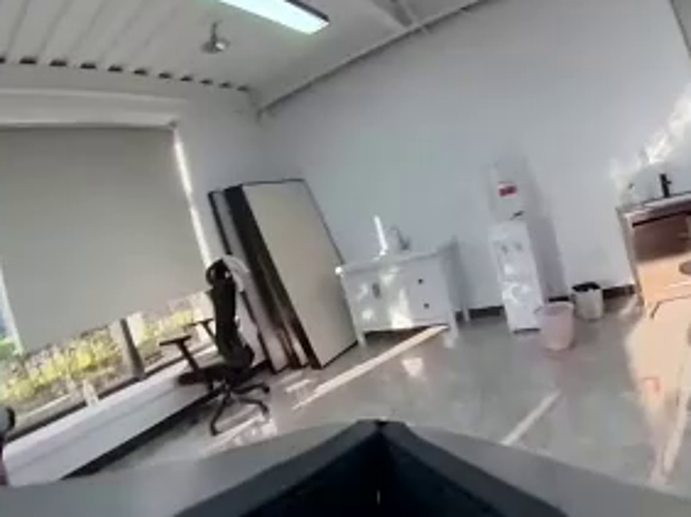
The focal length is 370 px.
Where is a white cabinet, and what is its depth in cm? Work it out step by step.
Position in the image: (403, 283)
Opposite edges: (394, 256), (405, 329)
Apparent size = sqrt((405 - 394)^2 + (329 - 256)^2) = 74 px
True size: about 68.1 cm
Distance from the camera = focal length * true size / apparent size = 370 * 68.1 / 74 = 340.5 cm
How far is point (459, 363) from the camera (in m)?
2.65
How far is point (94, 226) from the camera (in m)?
2.56
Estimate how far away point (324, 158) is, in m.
3.97
